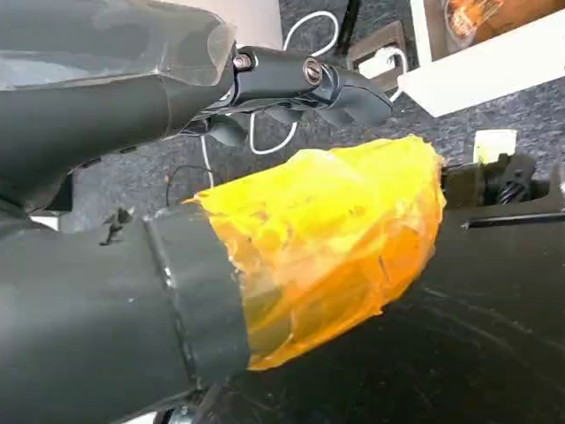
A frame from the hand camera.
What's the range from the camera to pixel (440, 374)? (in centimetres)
Roughly 9.1 cm.
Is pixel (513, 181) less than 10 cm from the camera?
No.
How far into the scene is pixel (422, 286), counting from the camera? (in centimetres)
Roughly 12.6 cm.
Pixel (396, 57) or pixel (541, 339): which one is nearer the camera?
Pixel (541, 339).
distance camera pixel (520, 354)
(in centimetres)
Roughly 8.7 cm.
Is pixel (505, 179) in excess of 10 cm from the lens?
Yes.
